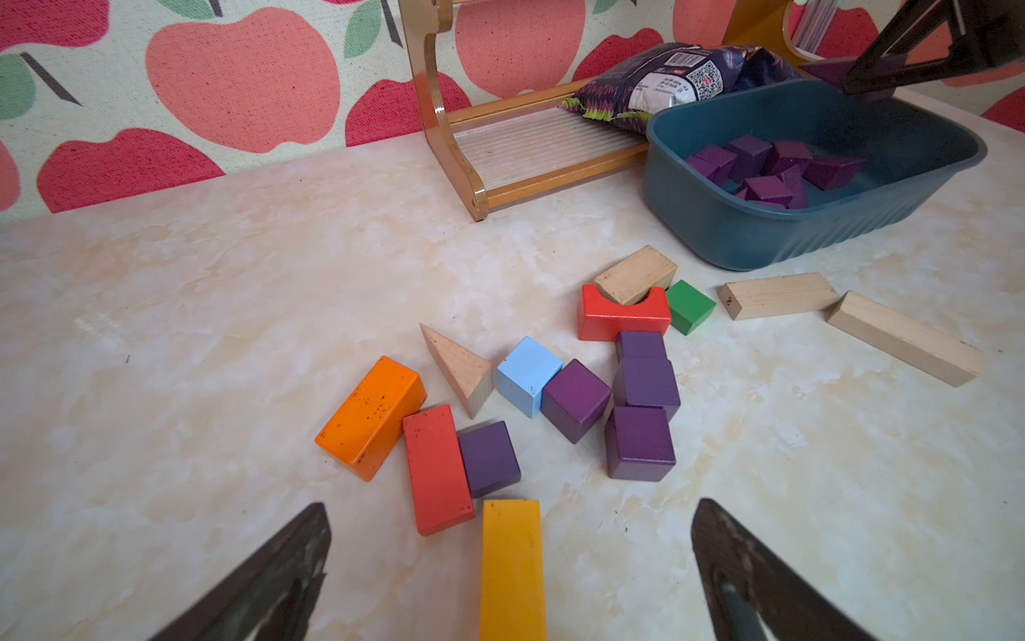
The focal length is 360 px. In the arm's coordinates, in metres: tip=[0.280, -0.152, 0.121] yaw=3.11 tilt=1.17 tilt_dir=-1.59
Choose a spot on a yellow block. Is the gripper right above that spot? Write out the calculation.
Yellow block: at (511, 565)
Going straight down, the gripper lands at: (513, 569)
Error right in the image ~ -0.001 m
Error up in the image ~ 0.001 m
Image right, in the arm's axes = (cos(yaw), sin(yaw)) = (cos(3.11), sin(3.11)) = (-1.000, 0.032)
Image up, in the arm's axes = (-sin(yaw), cos(yaw)) = (-0.032, -1.000)
Move = error right * image right + error up * image up = -0.001 * (-1.000, 0.032) + 0.001 * (-0.032, -1.000) = (0.001, -0.001) m
New position = tip + move = (0.280, -0.152) + (0.001, -0.001) = (0.281, -0.153) m
Length of the move = sqrt(0.001**2 + (-0.001)**2) = 0.001 m
Lined up (within 0.02 m)? 0.001 < 0.02, so yes
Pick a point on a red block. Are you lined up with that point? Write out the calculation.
Red block: at (435, 471)
Going straight down, the gripper lands at: (513, 569)
Error right in the image ~ -0.042 m
Error up in the image ~ 0.043 m
Image right, in the arm's axes = (cos(yaw), sin(yaw)) = (cos(3.11), sin(3.11)) = (-1.000, 0.032)
Image up, in the arm's axes = (-sin(yaw), cos(yaw)) = (-0.032, -1.000)
Move = error right * image right + error up * image up = -0.042 * (-1.000, 0.032) + 0.043 * (-0.032, -1.000) = (0.041, -0.044) m
New position = tip + move = (0.280, -0.152) + (0.041, -0.044) = (0.321, -0.196) m
Length of the move = sqrt(0.041**2 + (-0.044)**2) = 0.060 m
Lined up (within 0.02 m)? 0.060 >= 0.02, so no
